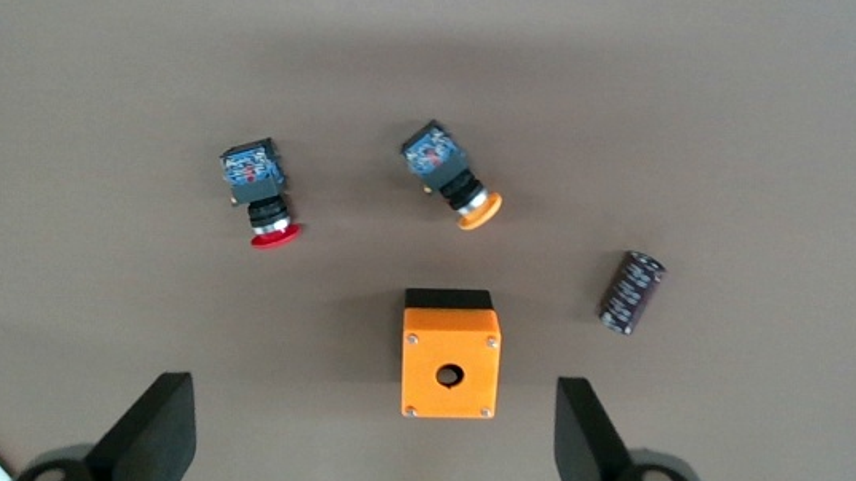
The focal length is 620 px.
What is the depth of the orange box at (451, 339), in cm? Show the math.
Physical span: about 9.6 cm
Opposite edges: (449, 416), (453, 290)
Span in pixels = sqrt((453 - 449)^2 + (416 - 290)^2) = 126 px
Depth = focal length * physical span / span in pixels = 620 * 9.6 / 126 = 47.2 cm
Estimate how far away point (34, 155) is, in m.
0.468
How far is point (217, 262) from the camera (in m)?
0.498
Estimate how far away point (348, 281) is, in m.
0.506
